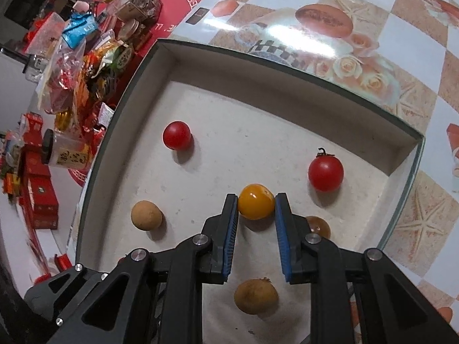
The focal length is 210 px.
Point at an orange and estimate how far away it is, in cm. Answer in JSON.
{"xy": [255, 200], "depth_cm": 11.4}
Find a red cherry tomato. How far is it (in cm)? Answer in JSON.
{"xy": [325, 170], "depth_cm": 10.8}
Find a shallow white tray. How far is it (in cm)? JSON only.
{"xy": [259, 118], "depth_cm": 14.2}
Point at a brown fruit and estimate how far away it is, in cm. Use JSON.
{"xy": [255, 296], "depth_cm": 10.0}
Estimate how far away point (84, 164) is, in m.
0.430
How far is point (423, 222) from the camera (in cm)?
10.1
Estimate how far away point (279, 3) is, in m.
0.160
